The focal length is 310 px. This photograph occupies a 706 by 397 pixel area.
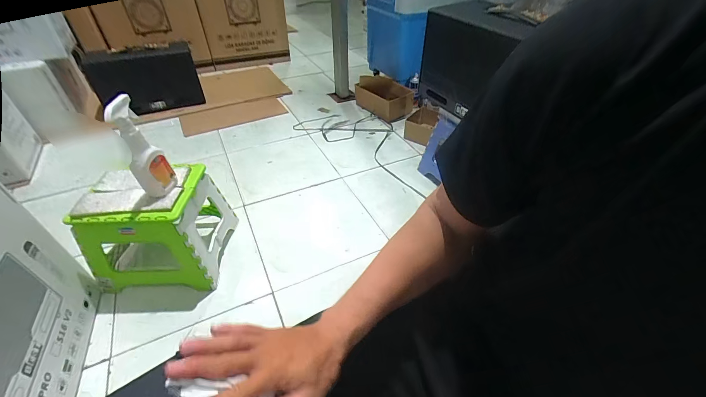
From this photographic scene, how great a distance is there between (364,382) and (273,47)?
7.447 ft

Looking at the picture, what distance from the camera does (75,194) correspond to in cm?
117.4

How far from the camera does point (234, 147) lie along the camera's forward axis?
1481 mm

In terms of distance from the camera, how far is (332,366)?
33.2cm

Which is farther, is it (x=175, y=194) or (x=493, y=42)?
(x=493, y=42)

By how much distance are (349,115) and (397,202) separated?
0.767m

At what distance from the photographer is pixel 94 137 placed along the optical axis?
1499 mm

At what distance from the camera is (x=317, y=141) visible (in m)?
1.502

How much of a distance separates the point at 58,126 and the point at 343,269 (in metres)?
1.505

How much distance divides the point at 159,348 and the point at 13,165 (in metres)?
1.068

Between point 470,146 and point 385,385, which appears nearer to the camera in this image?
point 470,146

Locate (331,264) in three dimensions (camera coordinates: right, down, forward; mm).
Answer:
(-68, 203, 958)

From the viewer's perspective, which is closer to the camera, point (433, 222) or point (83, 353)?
point (433, 222)

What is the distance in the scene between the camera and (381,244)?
3.413ft

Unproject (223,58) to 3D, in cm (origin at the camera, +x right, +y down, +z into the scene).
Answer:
(-86.2, -92.9, 206.1)

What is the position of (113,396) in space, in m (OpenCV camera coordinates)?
(-0.243, 0.201, 0.314)

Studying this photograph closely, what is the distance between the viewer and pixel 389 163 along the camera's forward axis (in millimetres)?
1365

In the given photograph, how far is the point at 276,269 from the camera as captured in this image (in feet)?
3.106

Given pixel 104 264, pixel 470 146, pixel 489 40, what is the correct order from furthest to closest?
pixel 489 40, pixel 104 264, pixel 470 146

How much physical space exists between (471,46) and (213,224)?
105.1 centimetres

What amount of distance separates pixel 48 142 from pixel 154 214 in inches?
45.60

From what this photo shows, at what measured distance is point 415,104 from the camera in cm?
168.6

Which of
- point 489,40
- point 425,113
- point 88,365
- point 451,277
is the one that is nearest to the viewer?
point 451,277
